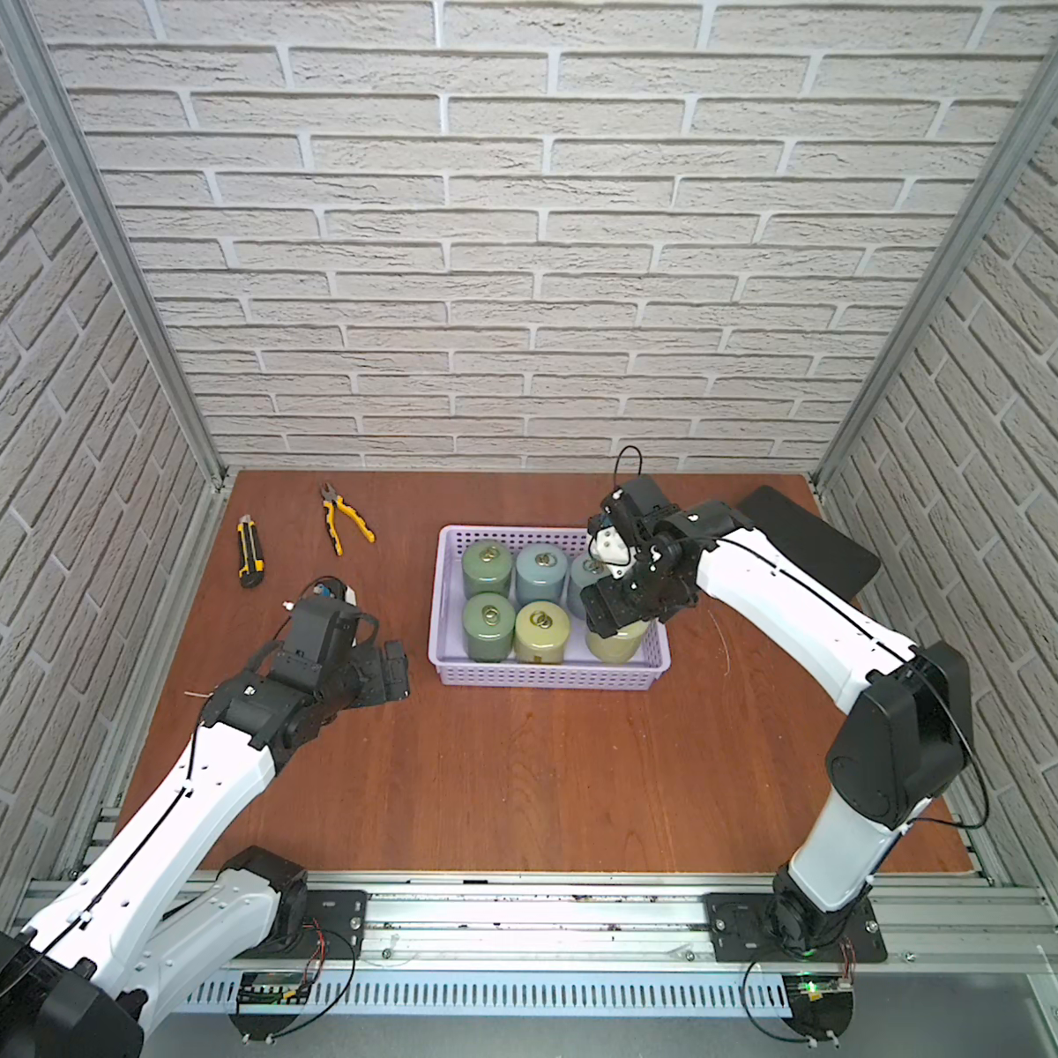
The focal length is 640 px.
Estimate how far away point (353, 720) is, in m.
0.920
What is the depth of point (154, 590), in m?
1.054
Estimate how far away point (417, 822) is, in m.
0.836
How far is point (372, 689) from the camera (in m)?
0.711
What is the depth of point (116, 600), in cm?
94.9
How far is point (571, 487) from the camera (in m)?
1.220
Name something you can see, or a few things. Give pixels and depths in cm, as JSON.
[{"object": "yellow black utility knife", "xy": [251, 569], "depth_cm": 106.8}, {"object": "yellow black pliers", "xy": [332, 501], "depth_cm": 116.4}]
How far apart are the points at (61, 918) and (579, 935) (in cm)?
56.8
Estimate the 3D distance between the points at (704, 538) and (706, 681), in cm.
44.7
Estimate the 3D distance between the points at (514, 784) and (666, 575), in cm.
40.6
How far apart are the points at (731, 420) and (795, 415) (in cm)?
11.5
